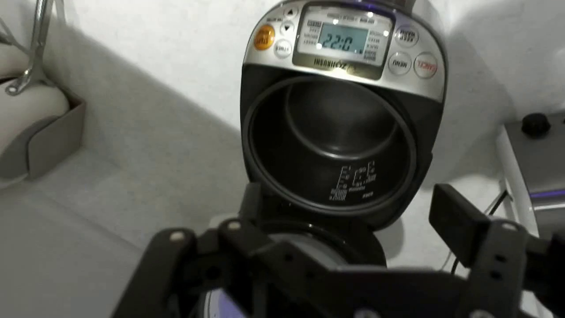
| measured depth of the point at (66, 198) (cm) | 73.7 |
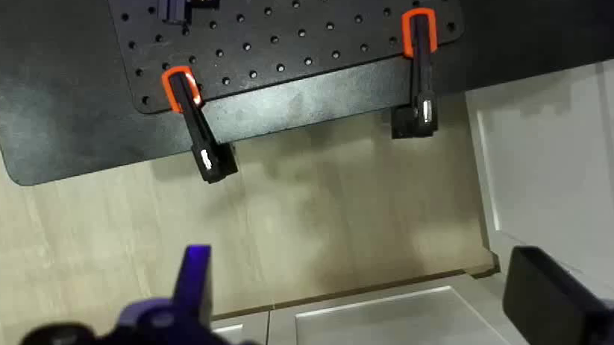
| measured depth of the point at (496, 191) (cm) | 113.1 |
